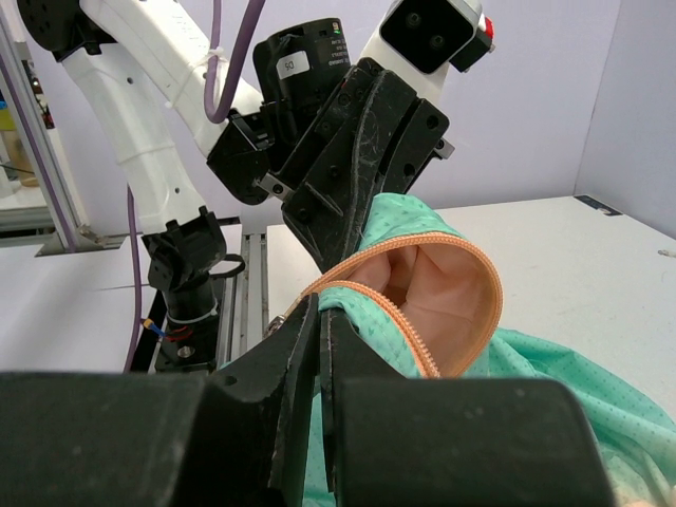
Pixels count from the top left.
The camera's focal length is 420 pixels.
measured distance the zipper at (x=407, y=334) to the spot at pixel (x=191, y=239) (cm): 38.7
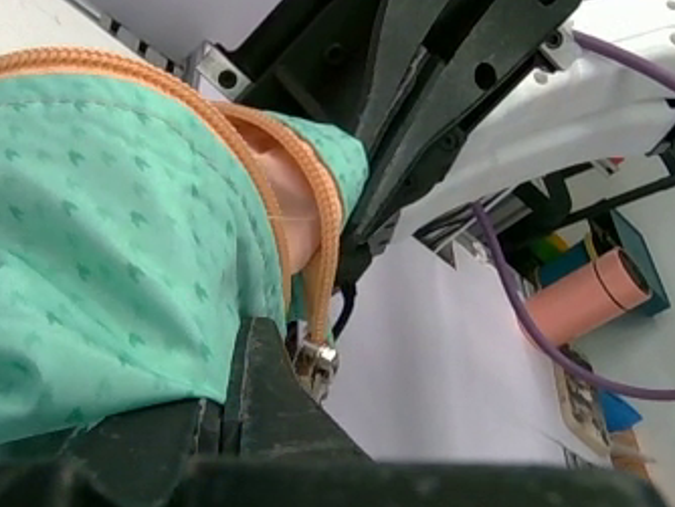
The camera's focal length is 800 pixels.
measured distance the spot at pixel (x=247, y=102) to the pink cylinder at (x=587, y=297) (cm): 72.8
